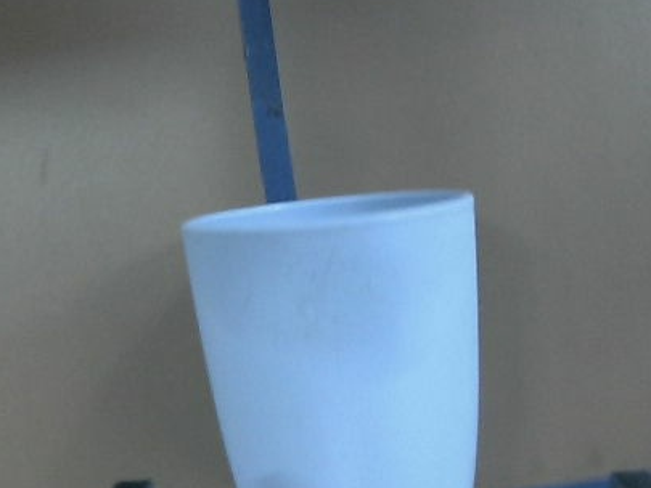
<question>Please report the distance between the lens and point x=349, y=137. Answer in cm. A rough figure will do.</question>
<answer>24 cm.</answer>
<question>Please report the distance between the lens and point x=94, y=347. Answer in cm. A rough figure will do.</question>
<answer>23 cm.</answer>
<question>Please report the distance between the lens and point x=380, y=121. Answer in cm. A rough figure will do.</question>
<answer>24 cm.</answer>
